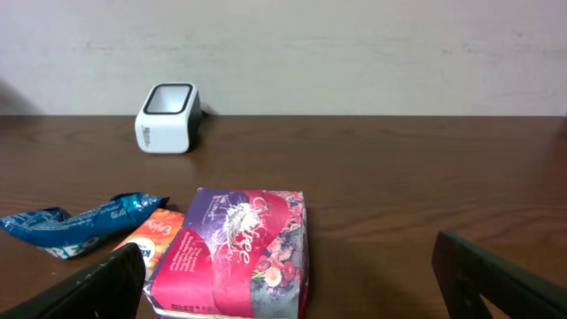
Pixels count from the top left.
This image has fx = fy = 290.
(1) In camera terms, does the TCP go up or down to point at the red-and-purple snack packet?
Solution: down
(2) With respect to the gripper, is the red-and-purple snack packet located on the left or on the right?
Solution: left
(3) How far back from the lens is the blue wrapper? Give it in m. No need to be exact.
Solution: about 0.27 m
